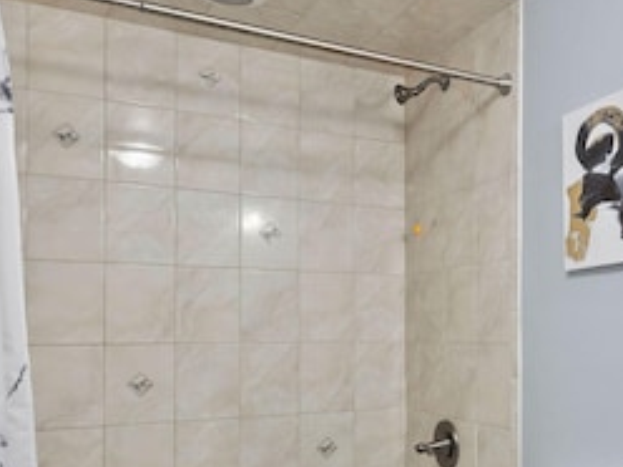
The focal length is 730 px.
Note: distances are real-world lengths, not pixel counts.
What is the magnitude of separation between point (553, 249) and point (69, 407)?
1.58 meters

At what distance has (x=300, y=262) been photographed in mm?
2740

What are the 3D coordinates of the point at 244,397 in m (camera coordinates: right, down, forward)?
(-0.22, 0.58, 2.62)

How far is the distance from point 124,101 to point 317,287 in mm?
852

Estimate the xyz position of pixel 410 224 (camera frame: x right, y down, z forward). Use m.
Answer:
(0.39, -0.03, 2.83)

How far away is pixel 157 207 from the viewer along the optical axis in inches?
104

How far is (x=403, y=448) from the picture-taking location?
275 cm

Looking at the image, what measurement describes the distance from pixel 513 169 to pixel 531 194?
0.41 ft

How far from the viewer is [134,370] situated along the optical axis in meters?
2.54

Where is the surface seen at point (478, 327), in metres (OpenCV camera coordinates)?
(0.54, 0.30, 2.31)

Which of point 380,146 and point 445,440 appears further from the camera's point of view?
point 380,146

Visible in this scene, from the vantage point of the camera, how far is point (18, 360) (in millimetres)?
1737

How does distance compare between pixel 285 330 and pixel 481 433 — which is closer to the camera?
pixel 481 433

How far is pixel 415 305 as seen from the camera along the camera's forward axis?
2743 millimetres

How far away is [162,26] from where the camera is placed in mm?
2698

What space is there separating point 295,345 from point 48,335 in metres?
0.76

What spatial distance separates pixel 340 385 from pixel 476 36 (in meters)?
1.32

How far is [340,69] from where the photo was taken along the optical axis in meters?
2.86

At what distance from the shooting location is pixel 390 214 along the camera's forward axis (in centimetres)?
286

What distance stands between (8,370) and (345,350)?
4.19 feet
